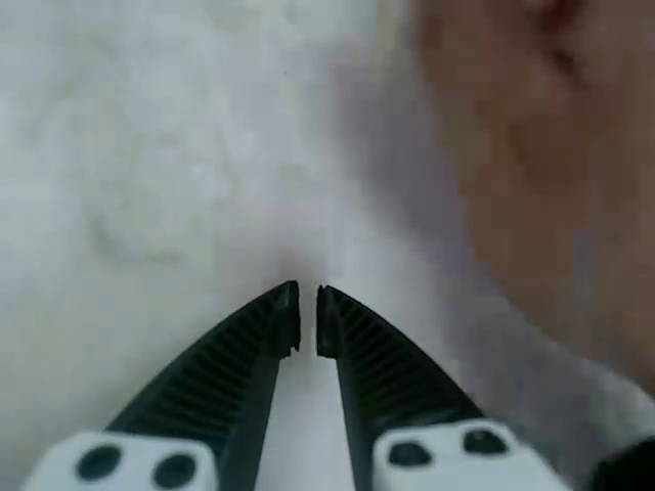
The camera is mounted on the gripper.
How far is point (67, 92) from where the picture was taken? Use centimetres. Answer in a sentence.
Answer:
The estimated depth of point (67, 92) from the camera is 13.8 cm.
Give the depth of point (467, 260) relative to the camera. Use centimetres. Tell me briefly.
Answer:
By my estimate, point (467, 260) is 14.1 cm from the camera.
Point (446, 384) or point (61, 120), which one's closer? Answer in a sentence.
Answer:
Between point (61, 120) and point (446, 384), the one more in the foreground is point (446, 384).
What depth would a depth sensor at the camera report for point (111, 299)? Use centimetres. Tell me briefly.
Answer:
Looking through the camera, point (111, 299) is about 13.2 cm away.
